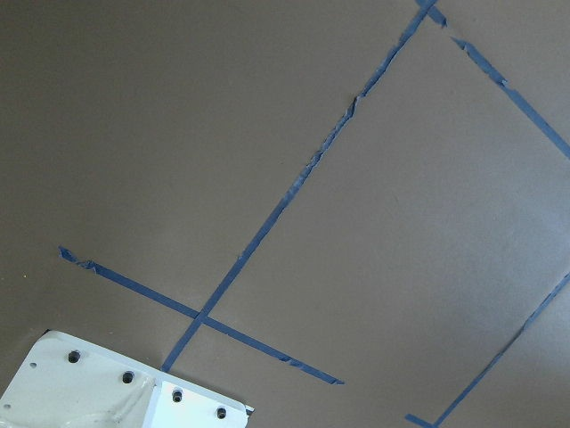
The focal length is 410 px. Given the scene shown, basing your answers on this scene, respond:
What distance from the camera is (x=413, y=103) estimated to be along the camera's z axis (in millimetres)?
426

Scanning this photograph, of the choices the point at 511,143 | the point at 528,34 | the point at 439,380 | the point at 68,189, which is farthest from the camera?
the point at 439,380

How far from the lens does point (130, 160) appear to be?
0.385 metres

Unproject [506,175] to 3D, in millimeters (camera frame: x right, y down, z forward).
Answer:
(255, -48, 479)

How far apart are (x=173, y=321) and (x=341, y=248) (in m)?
0.201

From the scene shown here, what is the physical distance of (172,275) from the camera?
43.3cm

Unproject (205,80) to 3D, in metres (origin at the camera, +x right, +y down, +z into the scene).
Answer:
(-0.073, -0.123, 0.376)

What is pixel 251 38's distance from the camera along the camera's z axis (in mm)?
373

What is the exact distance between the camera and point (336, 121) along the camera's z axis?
16.33 inches

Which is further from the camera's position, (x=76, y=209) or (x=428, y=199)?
(x=428, y=199)

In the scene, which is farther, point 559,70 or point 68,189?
point 559,70

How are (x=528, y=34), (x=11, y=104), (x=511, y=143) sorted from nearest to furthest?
(x=11, y=104)
(x=528, y=34)
(x=511, y=143)

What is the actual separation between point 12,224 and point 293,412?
388 millimetres

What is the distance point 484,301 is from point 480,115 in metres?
0.242

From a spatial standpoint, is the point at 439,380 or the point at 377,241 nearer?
the point at 377,241

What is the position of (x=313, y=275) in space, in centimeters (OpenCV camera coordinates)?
(3.1, 6.6, 46.9)

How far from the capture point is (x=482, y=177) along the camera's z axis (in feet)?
1.552

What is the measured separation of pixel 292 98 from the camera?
1.306 feet

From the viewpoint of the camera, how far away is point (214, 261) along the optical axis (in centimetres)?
43.8

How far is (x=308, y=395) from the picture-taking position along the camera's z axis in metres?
0.527

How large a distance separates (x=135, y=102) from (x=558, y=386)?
70.4 cm

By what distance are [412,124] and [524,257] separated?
24.3 centimetres

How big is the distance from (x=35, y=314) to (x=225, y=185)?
23.2 cm
